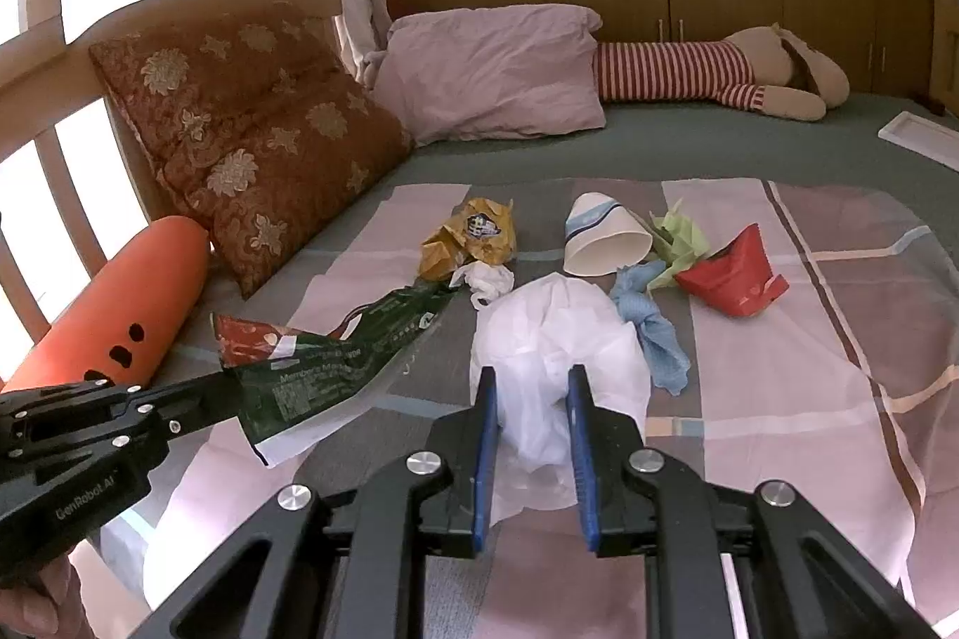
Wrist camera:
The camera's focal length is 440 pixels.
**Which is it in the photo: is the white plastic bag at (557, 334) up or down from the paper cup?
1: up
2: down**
2

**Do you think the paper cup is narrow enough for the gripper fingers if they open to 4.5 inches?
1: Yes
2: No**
1

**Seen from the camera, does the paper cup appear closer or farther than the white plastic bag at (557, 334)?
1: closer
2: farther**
2

